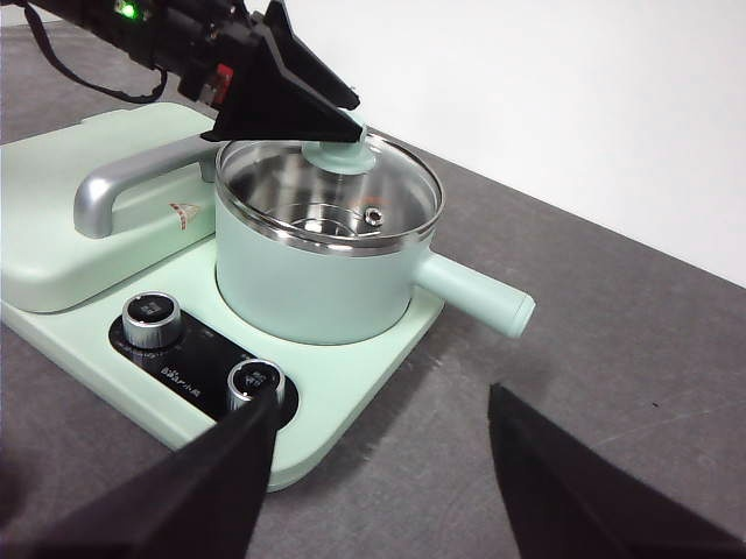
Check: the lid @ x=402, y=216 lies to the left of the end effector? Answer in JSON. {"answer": false}
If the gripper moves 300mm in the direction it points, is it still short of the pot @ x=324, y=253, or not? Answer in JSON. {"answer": false}
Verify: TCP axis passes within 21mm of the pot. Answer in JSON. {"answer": false}
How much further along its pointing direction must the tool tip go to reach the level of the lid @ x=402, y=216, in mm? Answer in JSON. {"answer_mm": 279}
